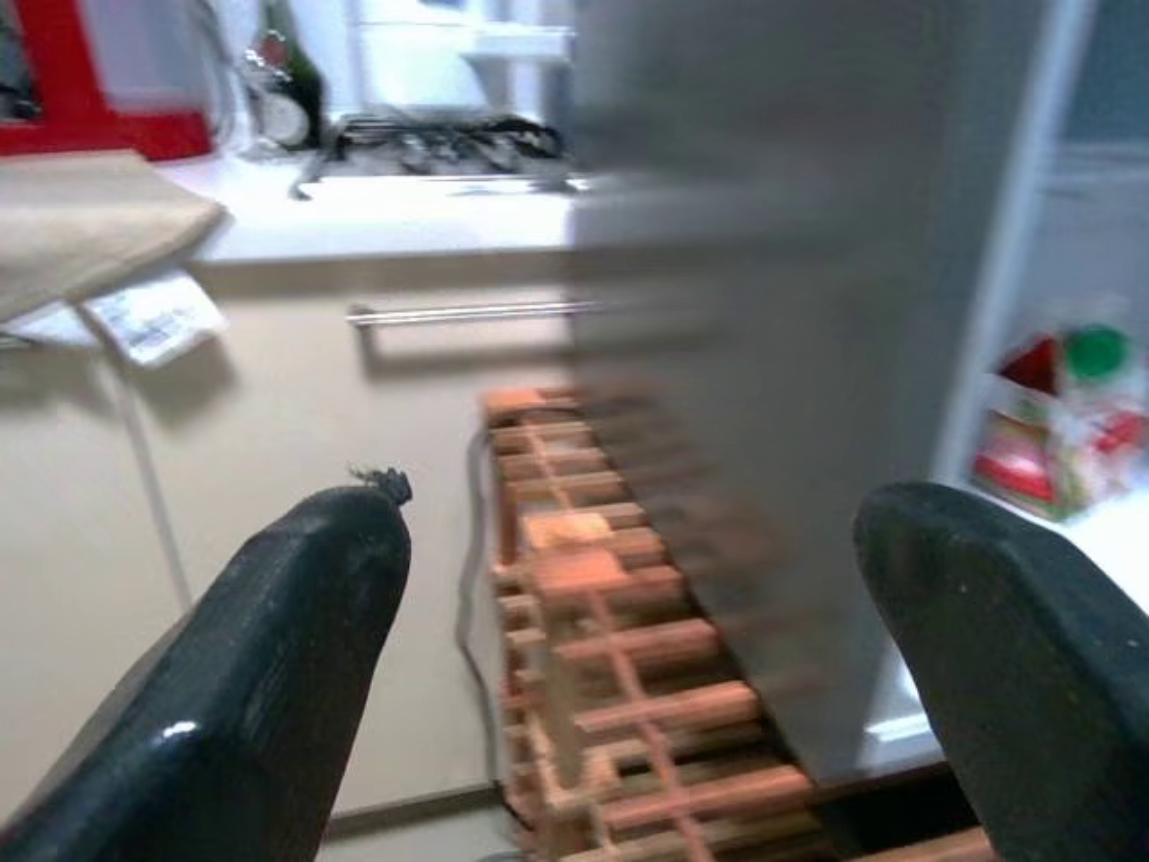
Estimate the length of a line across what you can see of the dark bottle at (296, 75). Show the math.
Physical size ≈ 7.3 cm
Edges: (257, 75), (320, 75)
Size in the image = 320 - 257 = 63 px
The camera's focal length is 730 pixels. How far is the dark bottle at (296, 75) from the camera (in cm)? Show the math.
Depth = focal length * physical size / size in the image = 730 * 7.3 / 63 = 84.6 cm
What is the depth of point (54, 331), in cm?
52.2
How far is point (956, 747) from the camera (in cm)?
8.2
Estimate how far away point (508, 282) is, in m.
0.619
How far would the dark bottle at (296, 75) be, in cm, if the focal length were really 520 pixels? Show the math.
Depth = focal length * physical size / size in the image = 520 * 7.3 / 63 = 60.3 cm
